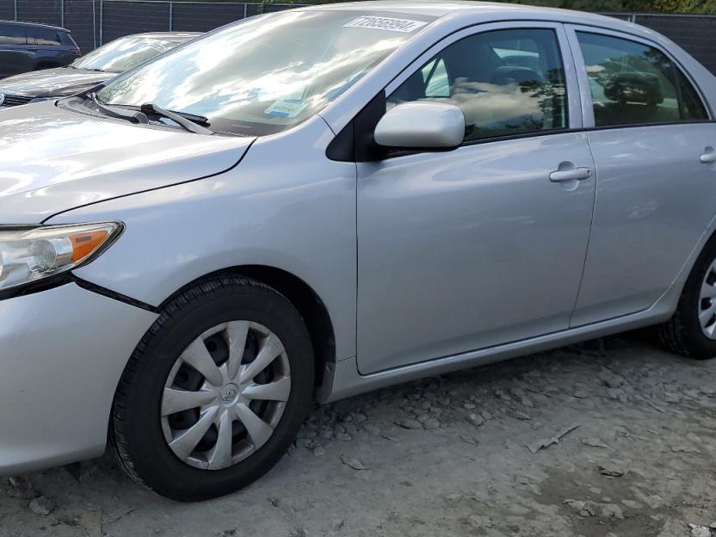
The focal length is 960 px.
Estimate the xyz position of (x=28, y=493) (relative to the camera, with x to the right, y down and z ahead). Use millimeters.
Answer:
(-1060, 726, 3037)

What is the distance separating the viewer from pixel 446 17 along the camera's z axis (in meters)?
3.74

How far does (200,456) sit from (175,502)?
0.61 ft

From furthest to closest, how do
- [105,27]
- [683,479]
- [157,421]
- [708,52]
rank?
1. [105,27]
2. [708,52]
3. [683,479]
4. [157,421]

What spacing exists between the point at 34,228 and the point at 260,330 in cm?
77

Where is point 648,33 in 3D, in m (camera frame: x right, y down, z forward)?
(1.37, -1.11, 4.69)

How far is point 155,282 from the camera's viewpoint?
272 centimetres

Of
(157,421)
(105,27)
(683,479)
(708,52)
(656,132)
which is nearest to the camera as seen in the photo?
(157,421)

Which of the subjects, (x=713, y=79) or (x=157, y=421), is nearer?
(x=157, y=421)

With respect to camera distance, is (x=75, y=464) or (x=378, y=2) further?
(x=378, y=2)

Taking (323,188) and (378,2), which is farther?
(378,2)

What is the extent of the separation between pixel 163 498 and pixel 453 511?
0.95m

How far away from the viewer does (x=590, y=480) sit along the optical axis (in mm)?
3539

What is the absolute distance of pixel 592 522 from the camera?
323 centimetres

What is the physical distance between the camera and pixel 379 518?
3.11 m

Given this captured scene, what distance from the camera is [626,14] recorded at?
23.7 meters

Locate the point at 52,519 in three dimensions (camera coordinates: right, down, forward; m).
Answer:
(-0.94, 0.77, 2.91)

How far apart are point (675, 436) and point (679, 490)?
520mm

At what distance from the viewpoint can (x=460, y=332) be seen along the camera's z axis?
3674mm

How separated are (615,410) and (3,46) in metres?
17.5

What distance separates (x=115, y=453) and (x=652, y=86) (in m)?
3.02

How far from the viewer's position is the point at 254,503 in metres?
3.12

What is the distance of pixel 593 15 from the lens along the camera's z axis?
4.53 meters
